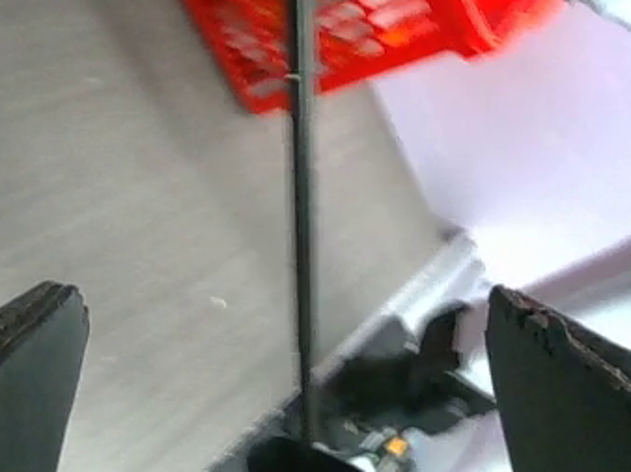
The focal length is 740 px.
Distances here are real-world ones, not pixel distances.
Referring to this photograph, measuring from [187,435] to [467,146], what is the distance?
489 millimetres

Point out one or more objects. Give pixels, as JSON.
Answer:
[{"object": "shaft", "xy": [301, 129]}]

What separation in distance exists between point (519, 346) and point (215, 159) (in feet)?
1.630

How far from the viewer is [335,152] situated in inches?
28.81

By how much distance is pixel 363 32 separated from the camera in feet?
1.779

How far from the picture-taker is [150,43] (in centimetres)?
57.9

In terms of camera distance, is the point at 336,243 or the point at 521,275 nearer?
the point at 336,243

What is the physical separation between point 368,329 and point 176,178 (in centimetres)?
24.7

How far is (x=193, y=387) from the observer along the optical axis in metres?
0.531

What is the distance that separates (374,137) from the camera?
2.612 feet

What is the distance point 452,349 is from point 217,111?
274 millimetres

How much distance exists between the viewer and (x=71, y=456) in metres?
0.448

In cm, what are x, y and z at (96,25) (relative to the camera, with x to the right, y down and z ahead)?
(-16.5, -15.9, 54.2)

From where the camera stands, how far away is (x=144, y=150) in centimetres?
54.8

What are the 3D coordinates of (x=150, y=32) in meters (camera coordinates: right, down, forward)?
(-0.133, -0.164, 0.581)

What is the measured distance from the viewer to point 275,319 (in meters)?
0.613

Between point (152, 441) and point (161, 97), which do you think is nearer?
point (152, 441)

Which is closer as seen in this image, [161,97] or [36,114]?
[36,114]
